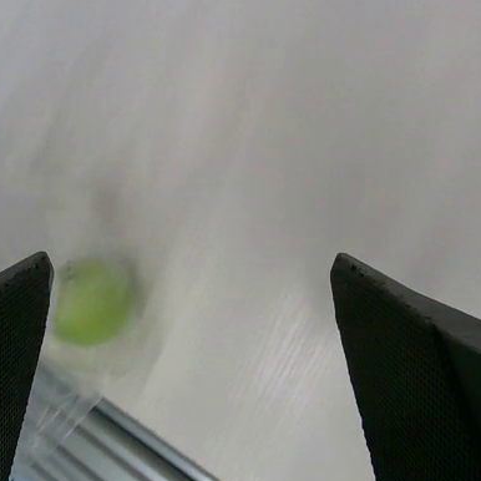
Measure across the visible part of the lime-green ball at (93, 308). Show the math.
Physical span ≈ 9.1 cm
Edge pixels: (90, 345), (99, 258)
Span in the image = √((99 - 90)² + (345 - 258)²) = 87 px
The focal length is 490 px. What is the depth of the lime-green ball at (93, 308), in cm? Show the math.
Distance from the camera = focal length × physical span / span in the image = 490 × 9.1 / 87 = 51.3 cm
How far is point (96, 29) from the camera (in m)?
0.556
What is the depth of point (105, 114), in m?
0.537
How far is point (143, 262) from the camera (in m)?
0.500
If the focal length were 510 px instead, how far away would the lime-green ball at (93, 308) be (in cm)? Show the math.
Distance from the camera = focal length × physical span / span in the image = 510 × 9.1 / 87 = 53.3 cm
